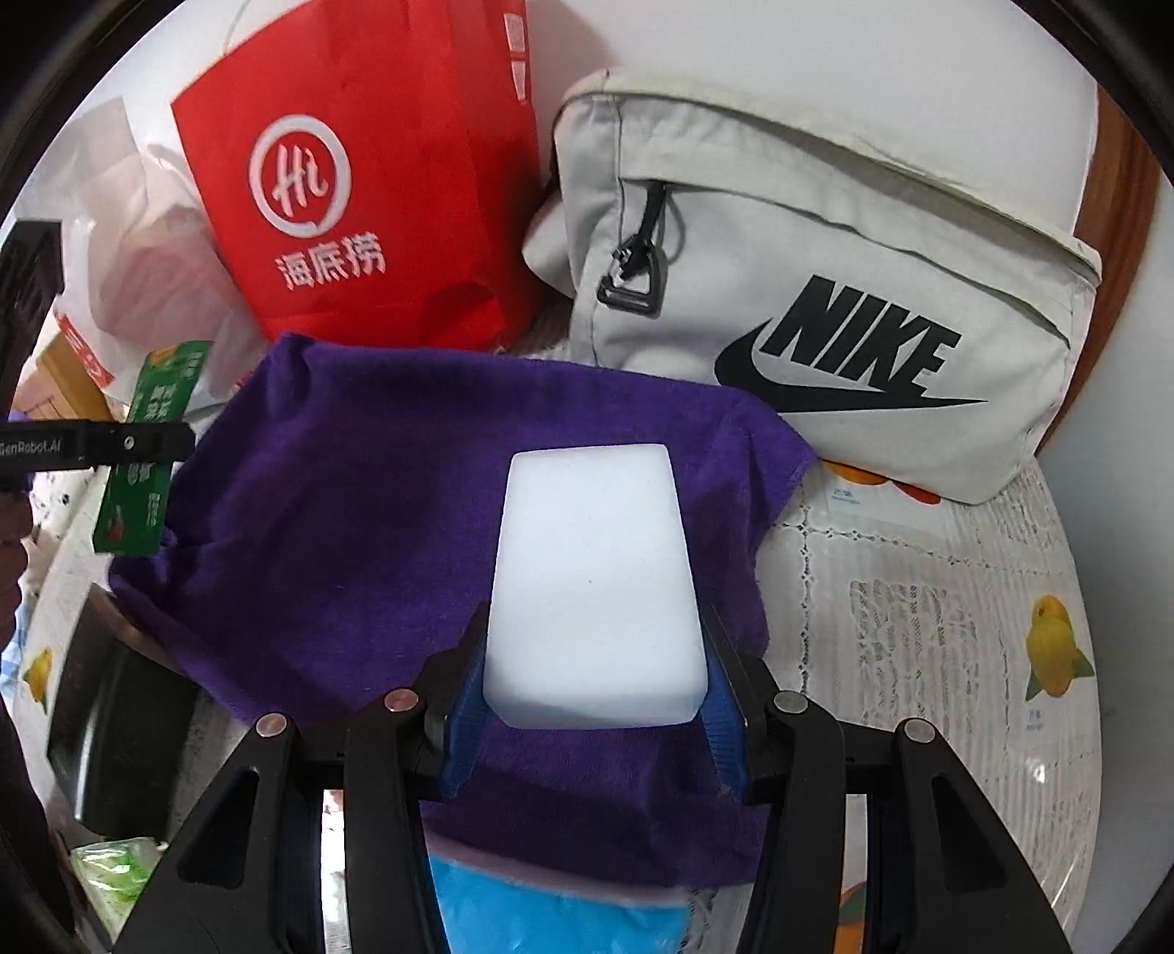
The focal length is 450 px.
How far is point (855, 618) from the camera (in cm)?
17.4
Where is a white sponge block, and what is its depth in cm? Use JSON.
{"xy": [593, 614], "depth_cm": 10.3}
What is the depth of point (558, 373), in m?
0.22
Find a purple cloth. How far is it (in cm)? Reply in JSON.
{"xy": [336, 511], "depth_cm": 21.4}
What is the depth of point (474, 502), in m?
0.21
